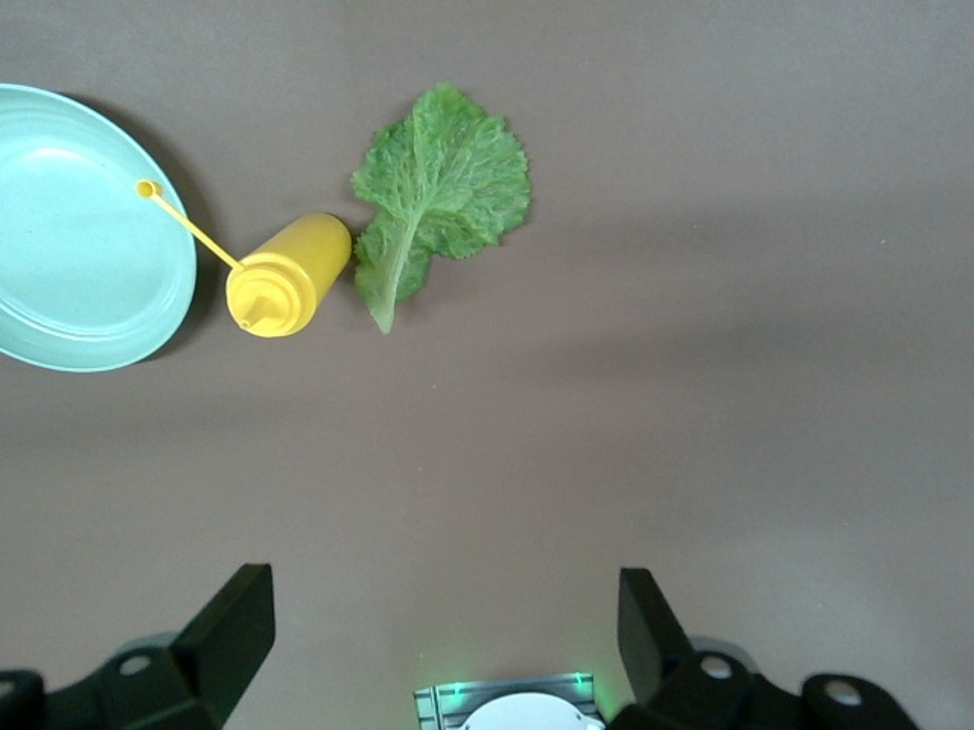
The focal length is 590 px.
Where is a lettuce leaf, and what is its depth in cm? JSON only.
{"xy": [445, 171], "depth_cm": 41.0}
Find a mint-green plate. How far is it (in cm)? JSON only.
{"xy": [96, 265], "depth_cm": 43.6}
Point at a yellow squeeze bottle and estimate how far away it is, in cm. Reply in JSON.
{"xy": [279, 285], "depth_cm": 30.4}
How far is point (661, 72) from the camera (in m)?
0.41
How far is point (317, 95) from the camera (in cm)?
40.3
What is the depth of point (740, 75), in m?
0.41
